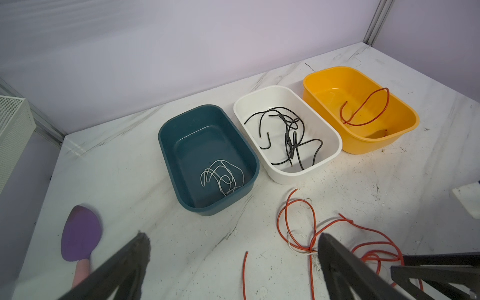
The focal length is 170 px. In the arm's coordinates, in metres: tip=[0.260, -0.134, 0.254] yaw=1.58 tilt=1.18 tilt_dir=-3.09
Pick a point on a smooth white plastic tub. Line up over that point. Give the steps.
Smooth white plastic tub: at (274, 96)
Going straight down, the gripper lands at: (249, 282)
Offset right in the picture ≈ 0.094 m
Offset up in the picture ≈ 0.381 m
Picture right, in the arm's axes = (cos(yaw), sin(yaw)) = (cos(1.58), sin(1.58)) = (-0.009, 1.000)
Picture up, in the arm's axes = (-sin(yaw), cos(yaw)) = (-1.000, -0.009)
Move = offset right × picture right + offset up × picture up = 0.094 × (-0.009, 1.000) + 0.381 × (-1.000, -0.009) = (-0.382, 0.091) m
Target = tip + move = (0.260, -0.134) + (-0.382, 0.091) = (-0.122, -0.043) m
Distance to move = √((-0.382)² + 0.091²) = 0.393 m
Lined up before the move (within 0.02 m)? 0.393 ≥ 0.02, so no
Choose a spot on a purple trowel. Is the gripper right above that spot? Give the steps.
Purple trowel: at (82, 229)
Going straight down, the gripper lands at: (249, 282)
Offset right in the picture ≈ -0.327 m
Offset up in the picture ≈ 0.083 m
Picture right, in the arm's axes = (cos(yaw), sin(yaw)) = (cos(1.58), sin(1.58)) = (-0.009, 1.000)
Picture up, in the arm's axes = (-sin(yaw), cos(yaw)) = (-1.000, -0.009)
Move = offset right × picture right + offset up × picture up = -0.327 × (-0.009, 1.000) + 0.083 × (-1.000, -0.009) = (-0.080, -0.328) m
Target = tip + move = (0.260, -0.134) + (-0.080, -0.328) = (0.180, -0.462) m
Distance to move = √((-0.080)² + (-0.328)²) = 0.338 m
Lined up (within 0.02 m)? 0.338 ≥ 0.02, so no
